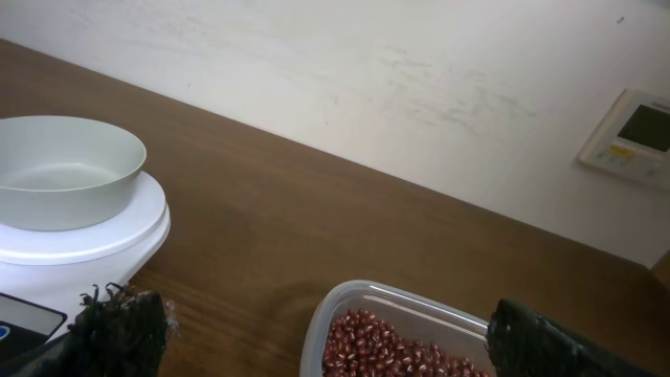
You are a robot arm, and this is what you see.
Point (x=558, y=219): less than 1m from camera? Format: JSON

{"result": true}

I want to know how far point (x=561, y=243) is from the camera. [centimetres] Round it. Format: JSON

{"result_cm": 61}

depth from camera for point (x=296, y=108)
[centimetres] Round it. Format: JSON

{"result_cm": 61}

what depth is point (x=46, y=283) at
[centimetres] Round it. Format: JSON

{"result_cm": 24}

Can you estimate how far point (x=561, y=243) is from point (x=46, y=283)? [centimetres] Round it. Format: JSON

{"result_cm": 72}

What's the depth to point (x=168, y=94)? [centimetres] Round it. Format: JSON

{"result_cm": 64}

